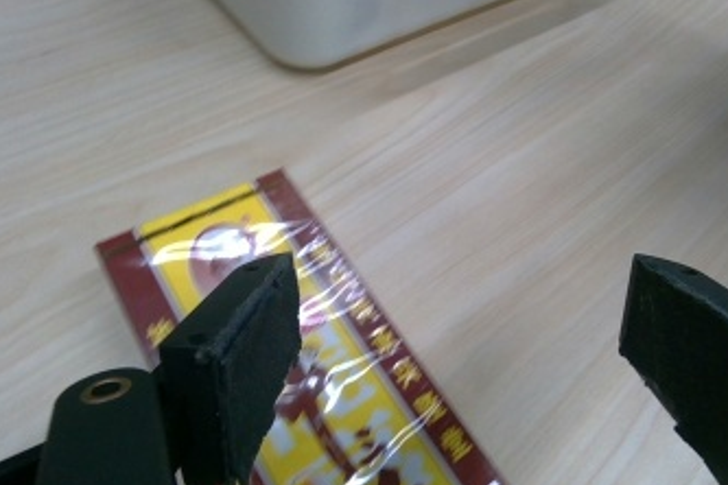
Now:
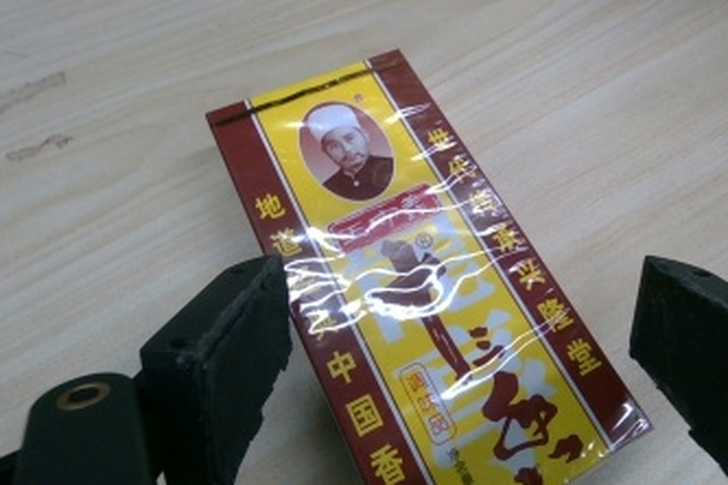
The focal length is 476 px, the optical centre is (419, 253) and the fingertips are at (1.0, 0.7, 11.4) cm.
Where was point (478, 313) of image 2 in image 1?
[362, 415]
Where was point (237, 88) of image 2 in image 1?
[127, 206]
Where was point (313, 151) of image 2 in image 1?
[203, 275]
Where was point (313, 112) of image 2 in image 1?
[203, 235]
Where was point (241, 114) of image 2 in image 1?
[130, 245]
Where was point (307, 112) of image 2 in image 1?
[196, 235]
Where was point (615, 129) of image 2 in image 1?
[483, 219]
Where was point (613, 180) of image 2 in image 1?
[484, 266]
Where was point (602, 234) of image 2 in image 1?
[476, 318]
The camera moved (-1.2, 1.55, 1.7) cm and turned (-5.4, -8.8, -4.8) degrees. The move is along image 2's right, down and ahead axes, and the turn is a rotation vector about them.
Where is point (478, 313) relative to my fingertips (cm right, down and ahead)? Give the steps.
In image 1: (362, 415)
Lens distortion: small
With the camera's turn undone = (362, 415) rotated by (5.4, 8.8, 4.8) degrees = (425, 363)
Parallax in x = 425 - 478 = -53 px
Pixels from centre = 425 - 419 = 6 px
Depth = (focal length * move right - pixels from centre * move ahead) / parallax = (476 * (-1.2) - 6 * 1.7) / (-53) = (-571.2 - 10.2) / (-53) = -581.4 / (-53) = 11.0 cm
Right of the camera = (x - centre x) * depth / focal length = (478 - 419) * 11.0 / 476 = 1.4 cm
Down from the camera = (y - centre y) * depth / focal length = (313 - 253) * 11.0 / 476 = 1.4 cm
From the fingertips = (right, down, depth) - fingertips = (1.4, 1.4, 11.0) - (1.0, 0.7, 11.4) = (0.4, 0.7, -0.4) cm
If I closed now, would that point be between the fingertips? yes
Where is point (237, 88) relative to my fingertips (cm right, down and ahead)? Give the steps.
In image 1: (127, 206)
Lens distortion: small
With the camera's turn undone = (127, 206) rotated by (5.4, 8.8, 4.8) degrees = (222, 145)
Parallax in y = 145 - 88 = 57 px
Pixels from centre = 145 - 253 = -108 px
Depth = (focal length * move down - pixels from centre * move ahead) / parallax = (476 * 1.55 - (-108) * 1.7) / 57 = (737.8 - (-183.6)) / 57 = 921.4 / 57 = 16.2 cm
Right of the camera = (x - centre x) * depth / focal length = (237 - 419) * 16.2 / 476 = -6.2 cm
Down from the camera = (y - centre y) * depth / focal length = (88 - 253) * 16.2 / 476 = -5.6 cm
From the fingertips = (right, down, depth) - fingertips = (-6.2, -5.6, 16.2) - (1.0, 0.7, 11.4) = (-7.2, -6.3, 4.8) cm
If I closed now, would that point be between the fingertips? no
